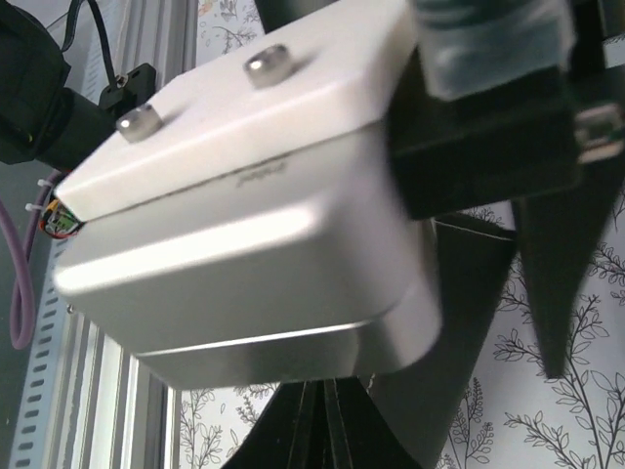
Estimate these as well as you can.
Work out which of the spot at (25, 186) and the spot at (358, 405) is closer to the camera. the spot at (358, 405)
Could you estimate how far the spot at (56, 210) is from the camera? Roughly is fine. approximately 35 centimetres
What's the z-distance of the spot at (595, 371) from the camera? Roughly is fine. approximately 16 centimetres
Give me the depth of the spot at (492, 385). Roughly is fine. approximately 18 centimetres
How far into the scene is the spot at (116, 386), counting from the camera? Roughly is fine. approximately 29 centimetres
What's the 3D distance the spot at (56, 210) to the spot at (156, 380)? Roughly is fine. approximately 18 centimetres
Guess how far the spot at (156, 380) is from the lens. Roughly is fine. approximately 28 centimetres
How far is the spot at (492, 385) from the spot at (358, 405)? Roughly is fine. approximately 13 centimetres
